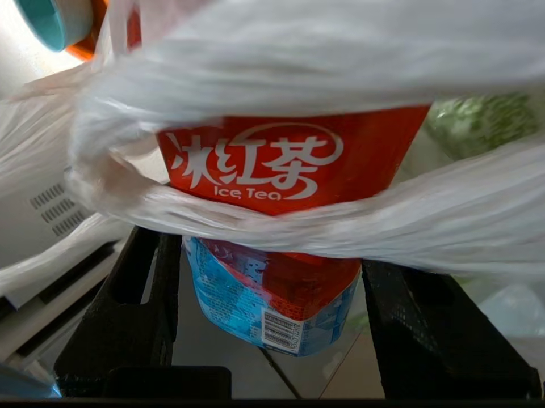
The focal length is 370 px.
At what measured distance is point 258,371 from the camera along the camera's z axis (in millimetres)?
936

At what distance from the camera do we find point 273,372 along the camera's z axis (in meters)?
0.965

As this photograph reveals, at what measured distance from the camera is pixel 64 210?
2.839ft

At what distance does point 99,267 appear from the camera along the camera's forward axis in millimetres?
873

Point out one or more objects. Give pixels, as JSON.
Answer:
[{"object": "iced-tea bottle", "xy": [290, 164]}]

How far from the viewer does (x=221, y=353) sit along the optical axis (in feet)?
2.902

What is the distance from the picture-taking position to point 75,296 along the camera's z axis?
0.827 meters
